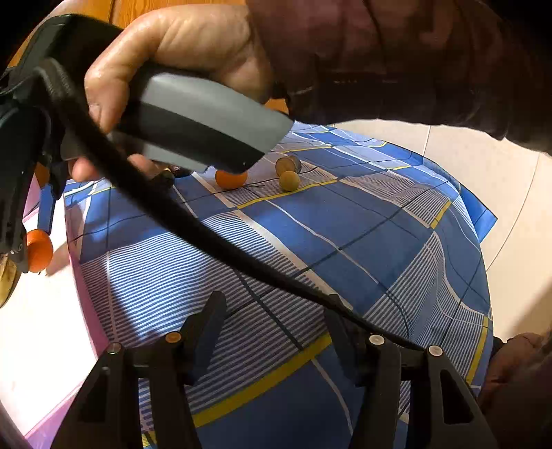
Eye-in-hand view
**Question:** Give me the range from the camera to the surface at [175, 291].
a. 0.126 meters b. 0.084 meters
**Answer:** a

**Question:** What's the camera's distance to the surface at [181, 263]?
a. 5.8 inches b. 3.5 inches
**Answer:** a

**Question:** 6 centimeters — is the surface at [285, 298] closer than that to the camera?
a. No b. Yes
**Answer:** a

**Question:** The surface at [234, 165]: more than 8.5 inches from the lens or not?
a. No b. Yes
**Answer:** a

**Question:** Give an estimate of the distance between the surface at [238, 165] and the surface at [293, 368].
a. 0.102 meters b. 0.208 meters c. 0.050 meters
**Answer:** a

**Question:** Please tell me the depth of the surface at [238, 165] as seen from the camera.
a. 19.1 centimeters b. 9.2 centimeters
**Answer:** b

